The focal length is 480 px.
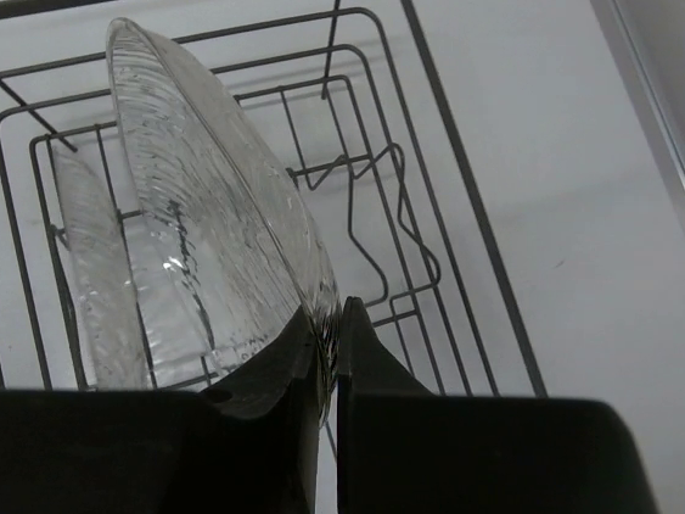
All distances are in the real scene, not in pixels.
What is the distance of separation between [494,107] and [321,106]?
0.439 ft

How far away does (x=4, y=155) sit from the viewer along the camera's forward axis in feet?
1.030

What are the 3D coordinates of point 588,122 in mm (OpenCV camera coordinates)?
(196, -107, 372)

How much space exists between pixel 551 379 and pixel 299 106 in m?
0.265

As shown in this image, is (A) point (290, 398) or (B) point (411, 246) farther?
(B) point (411, 246)

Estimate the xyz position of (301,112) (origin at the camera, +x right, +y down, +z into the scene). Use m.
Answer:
(-0.030, -0.104, 0.342)

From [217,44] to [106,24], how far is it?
78mm

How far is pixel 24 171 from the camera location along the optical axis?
0.314m

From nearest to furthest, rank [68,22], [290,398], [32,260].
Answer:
[290,398], [32,260], [68,22]

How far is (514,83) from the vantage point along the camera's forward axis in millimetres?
369

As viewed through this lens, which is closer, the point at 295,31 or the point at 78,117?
the point at 78,117

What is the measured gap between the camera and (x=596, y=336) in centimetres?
34.5

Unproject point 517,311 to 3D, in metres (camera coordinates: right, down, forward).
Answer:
(0.087, 0.027, 0.234)

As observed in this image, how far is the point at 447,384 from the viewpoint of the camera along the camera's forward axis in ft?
1.065

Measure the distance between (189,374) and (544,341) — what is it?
0.803 ft

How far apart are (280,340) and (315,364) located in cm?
1.1

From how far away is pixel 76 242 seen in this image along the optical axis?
0.990 ft

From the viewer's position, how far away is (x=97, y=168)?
1.045ft

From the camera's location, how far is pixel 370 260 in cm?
33.0

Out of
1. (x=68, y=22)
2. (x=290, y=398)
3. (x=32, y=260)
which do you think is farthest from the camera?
(x=68, y=22)

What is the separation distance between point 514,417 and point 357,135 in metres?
0.327

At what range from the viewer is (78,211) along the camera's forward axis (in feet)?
1.008

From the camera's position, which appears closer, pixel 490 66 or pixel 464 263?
pixel 464 263
